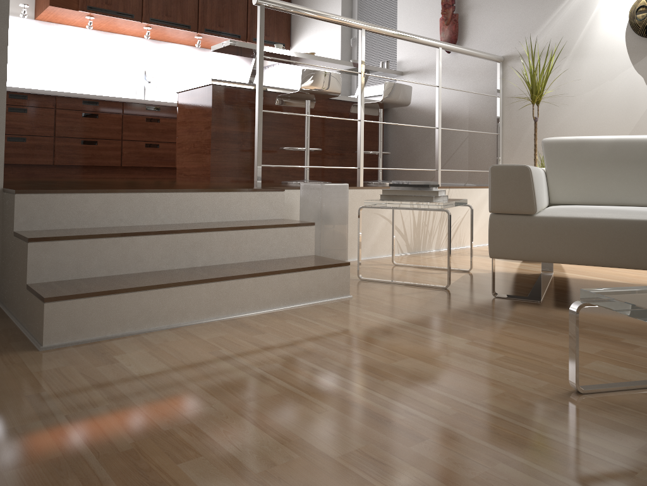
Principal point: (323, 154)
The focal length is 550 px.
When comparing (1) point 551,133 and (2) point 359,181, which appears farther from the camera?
(1) point 551,133

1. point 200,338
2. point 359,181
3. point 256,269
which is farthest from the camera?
point 359,181

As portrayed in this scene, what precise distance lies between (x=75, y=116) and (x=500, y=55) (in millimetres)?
3863

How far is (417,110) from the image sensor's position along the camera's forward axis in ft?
16.9

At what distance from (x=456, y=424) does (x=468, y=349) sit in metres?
0.54

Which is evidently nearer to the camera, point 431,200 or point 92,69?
point 431,200

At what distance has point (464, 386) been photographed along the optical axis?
139 cm

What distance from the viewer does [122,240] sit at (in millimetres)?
2022

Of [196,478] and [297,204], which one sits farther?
[297,204]

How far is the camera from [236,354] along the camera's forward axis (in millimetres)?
1607

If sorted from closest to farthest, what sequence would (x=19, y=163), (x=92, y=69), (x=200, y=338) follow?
(x=200, y=338) < (x=19, y=163) < (x=92, y=69)

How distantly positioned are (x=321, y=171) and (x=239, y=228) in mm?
2586

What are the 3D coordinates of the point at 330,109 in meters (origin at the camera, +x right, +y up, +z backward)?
(0.06, 0.40, -4.96)

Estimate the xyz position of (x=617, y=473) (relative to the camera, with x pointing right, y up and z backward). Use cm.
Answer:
(53, -57, -99)

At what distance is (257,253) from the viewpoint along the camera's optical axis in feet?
7.82

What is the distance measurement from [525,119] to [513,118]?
0.11 meters

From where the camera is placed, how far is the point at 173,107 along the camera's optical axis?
19.1 ft

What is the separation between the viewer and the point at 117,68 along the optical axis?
608 cm

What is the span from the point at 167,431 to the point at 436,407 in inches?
23.2

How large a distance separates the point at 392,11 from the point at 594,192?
3.45 m

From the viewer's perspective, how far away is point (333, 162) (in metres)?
4.98

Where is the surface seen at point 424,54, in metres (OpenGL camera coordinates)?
(0.93, 0.92, -5.11)

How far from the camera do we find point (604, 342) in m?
1.78
